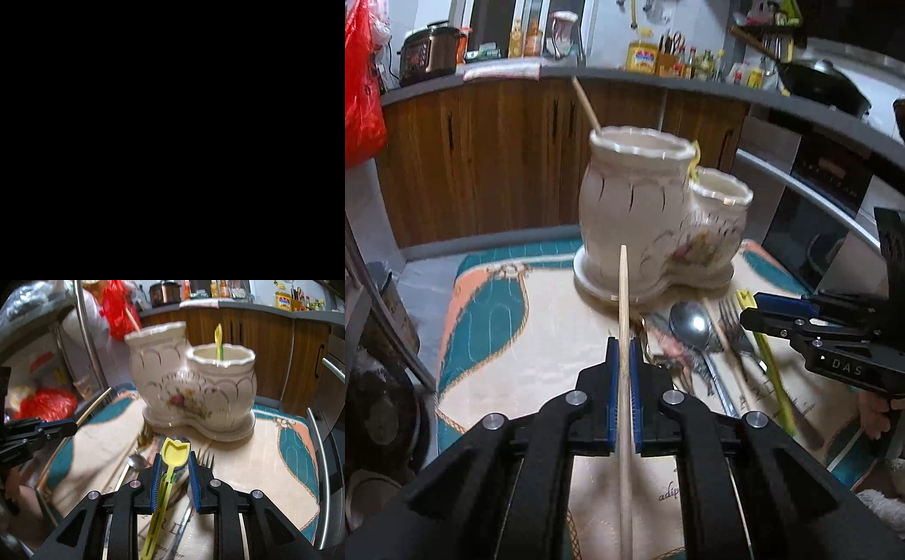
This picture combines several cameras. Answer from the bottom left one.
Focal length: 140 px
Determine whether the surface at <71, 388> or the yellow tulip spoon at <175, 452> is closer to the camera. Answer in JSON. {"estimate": "yellow tulip spoon at <175, 452>"}
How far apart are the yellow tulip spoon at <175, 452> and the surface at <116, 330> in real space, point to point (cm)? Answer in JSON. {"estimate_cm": 95.6}
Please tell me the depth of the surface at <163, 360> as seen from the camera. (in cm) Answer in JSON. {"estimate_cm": 14.8}
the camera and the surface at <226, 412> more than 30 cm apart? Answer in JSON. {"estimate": false}
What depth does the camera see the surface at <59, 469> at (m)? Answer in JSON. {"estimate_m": 0.187}
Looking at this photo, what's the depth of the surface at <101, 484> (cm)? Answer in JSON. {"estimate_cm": 16.5}
